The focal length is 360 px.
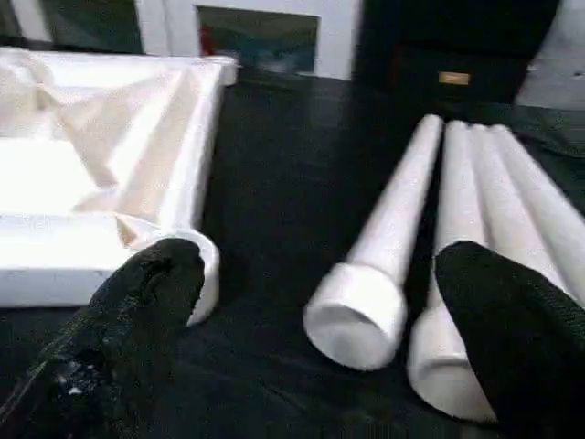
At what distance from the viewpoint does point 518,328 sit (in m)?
0.066

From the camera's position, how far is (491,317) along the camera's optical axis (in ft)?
0.239

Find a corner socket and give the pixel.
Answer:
[209, 278]

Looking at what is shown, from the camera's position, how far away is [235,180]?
0.429m

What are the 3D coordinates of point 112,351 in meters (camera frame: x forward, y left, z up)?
(0.062, 0.031, -0.023)

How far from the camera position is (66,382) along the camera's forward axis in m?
0.055

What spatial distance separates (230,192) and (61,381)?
1.178 feet

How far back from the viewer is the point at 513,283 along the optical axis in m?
0.069

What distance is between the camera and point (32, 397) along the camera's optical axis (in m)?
0.052

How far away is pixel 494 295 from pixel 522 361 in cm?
1.3

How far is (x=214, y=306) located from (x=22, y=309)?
0.145 metres

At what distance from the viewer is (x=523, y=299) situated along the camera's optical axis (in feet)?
0.216

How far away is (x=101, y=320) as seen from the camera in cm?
6.4

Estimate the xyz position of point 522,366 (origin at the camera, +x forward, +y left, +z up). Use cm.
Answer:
(6.5, -4.2, -2.7)
